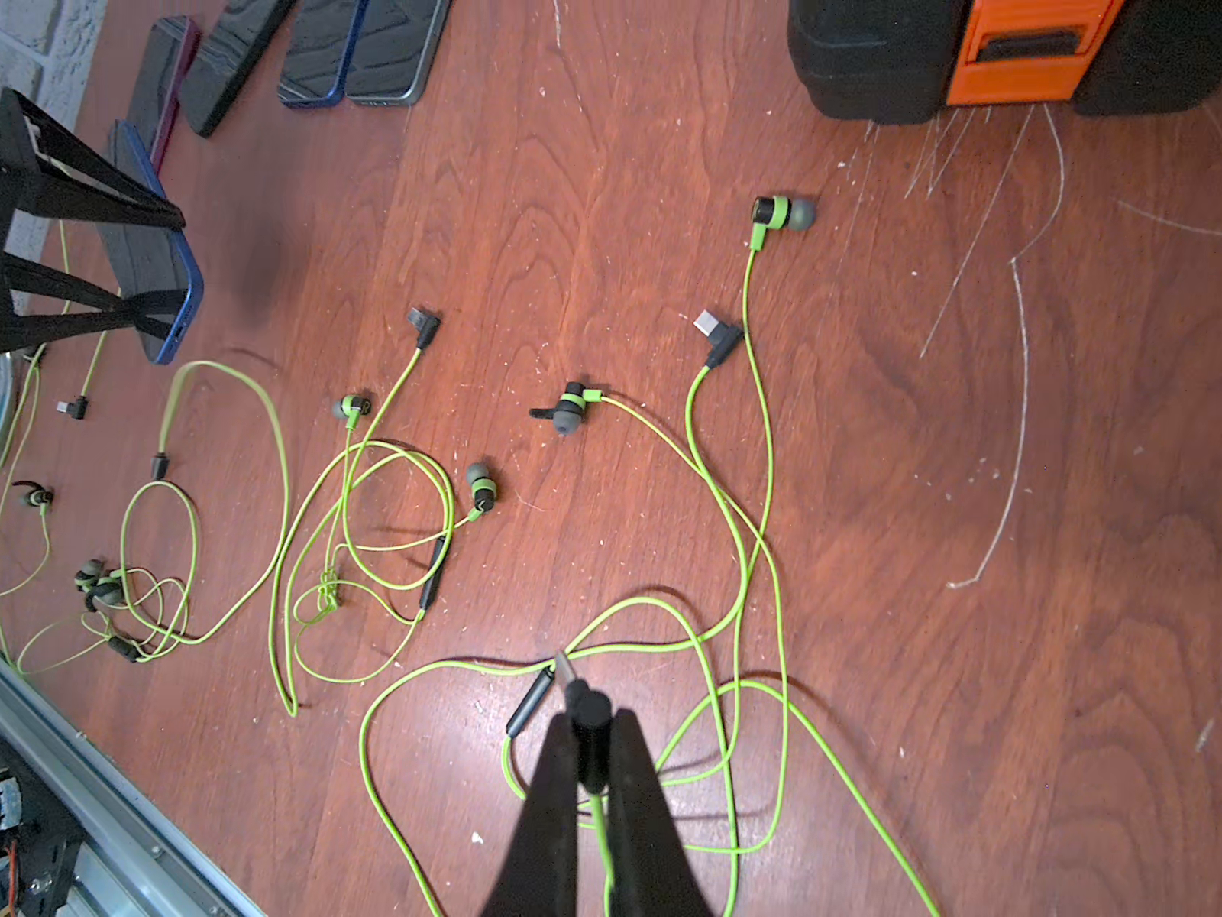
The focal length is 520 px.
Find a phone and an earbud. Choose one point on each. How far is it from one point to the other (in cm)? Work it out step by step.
Phone: pixel (400, 30), depth ≈ 33.4 cm
Earbud: pixel (777, 212), depth ≈ 21.0 cm
Gap in the image plane ≈ 25.8 cm
Depth gap = 33.4 - 21.0 = 12.4 cm
Total distance = √(gap in the image plane² + depth gap²) = √(25.8² + 12.4²) = 28.6 cm
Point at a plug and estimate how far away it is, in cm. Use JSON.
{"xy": [721, 332], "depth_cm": 21.8}
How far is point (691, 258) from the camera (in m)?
0.235
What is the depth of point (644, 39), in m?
0.260
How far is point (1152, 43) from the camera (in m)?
0.141
